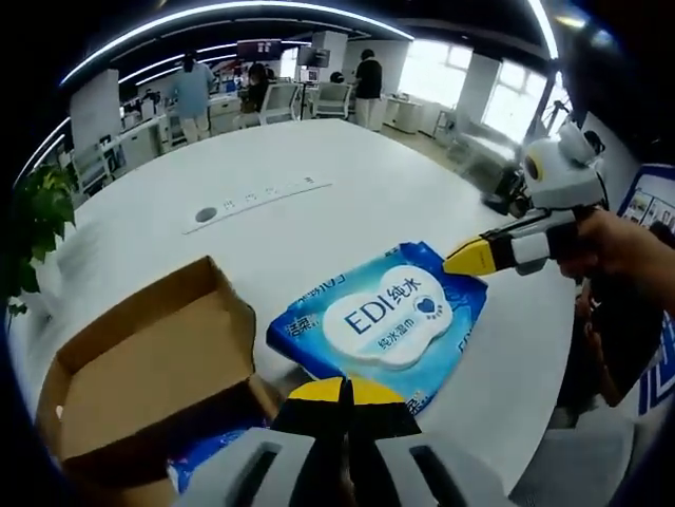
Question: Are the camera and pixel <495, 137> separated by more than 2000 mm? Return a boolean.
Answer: true

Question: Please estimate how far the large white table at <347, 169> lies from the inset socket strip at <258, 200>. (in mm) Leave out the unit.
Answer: 230

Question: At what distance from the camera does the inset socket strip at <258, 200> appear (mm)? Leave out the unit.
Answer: 357

